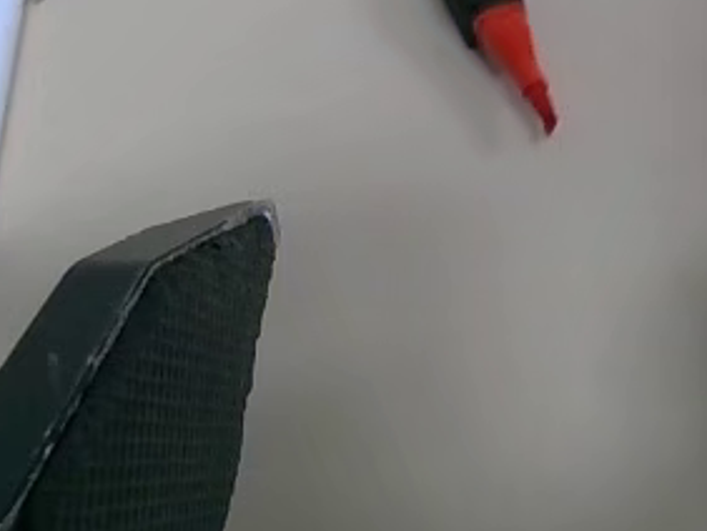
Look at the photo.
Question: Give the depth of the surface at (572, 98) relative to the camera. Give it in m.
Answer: 0.17 m

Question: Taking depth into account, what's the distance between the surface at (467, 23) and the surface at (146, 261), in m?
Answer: 0.12 m

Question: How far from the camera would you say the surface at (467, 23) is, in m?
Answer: 0.18 m

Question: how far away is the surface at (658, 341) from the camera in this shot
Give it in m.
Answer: 0.14 m

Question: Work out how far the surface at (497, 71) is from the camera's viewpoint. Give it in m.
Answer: 0.18 m

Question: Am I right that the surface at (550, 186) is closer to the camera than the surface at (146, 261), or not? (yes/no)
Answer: No

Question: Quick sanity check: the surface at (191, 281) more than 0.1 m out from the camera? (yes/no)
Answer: No

